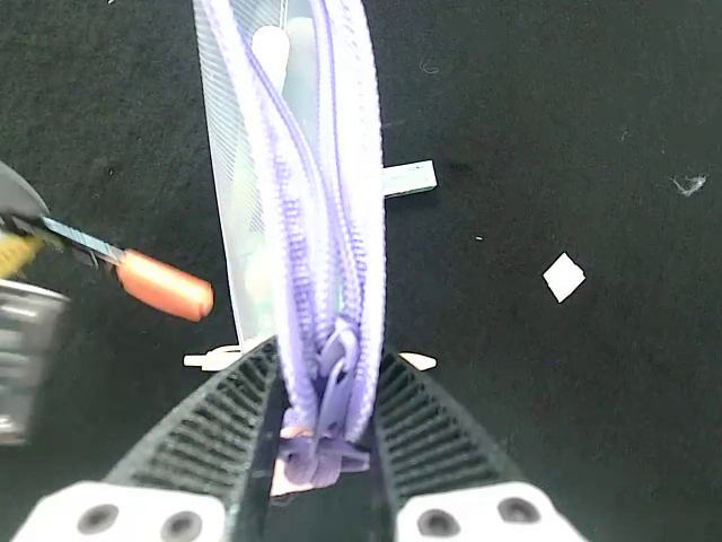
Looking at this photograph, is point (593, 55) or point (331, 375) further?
point (593, 55)

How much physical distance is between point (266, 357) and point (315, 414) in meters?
0.02

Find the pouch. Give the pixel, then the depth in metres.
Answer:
[296,169], 0.109 metres

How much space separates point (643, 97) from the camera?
1.102 ft

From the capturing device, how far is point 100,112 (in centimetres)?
30.1

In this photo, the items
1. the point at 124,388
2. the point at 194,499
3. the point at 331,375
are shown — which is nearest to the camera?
the point at 194,499

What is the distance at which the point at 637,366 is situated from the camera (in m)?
0.31

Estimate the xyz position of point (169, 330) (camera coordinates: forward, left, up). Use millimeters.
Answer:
(291, 105, -37)

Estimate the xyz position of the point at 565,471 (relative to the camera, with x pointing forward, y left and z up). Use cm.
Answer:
(30.3, -12.4, -12.1)

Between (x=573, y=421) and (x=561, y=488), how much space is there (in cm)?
3.9

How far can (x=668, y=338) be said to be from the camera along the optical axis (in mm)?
318

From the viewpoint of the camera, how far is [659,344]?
1.040ft

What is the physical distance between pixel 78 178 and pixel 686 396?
1.268 feet

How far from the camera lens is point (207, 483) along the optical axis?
82 mm

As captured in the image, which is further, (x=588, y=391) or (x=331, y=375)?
(x=588, y=391)

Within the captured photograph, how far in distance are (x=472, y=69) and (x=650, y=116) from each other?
121 millimetres

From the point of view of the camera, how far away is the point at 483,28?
0.33 meters

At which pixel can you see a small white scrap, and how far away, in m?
(563, 277), 0.316 m

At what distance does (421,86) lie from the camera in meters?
0.32
